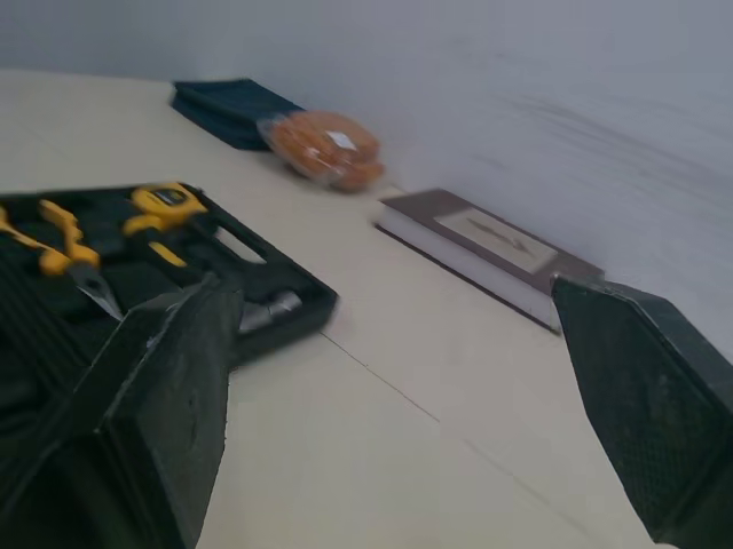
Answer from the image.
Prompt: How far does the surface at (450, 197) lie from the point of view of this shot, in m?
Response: 0.659 m

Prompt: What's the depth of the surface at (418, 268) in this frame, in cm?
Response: 51.2 cm

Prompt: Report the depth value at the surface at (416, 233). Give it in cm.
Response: 54.7 cm

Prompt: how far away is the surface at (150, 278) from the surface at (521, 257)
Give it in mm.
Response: 406 mm

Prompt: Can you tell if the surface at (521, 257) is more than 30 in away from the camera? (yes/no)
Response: No

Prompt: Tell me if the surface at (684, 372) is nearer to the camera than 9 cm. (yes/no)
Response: Yes

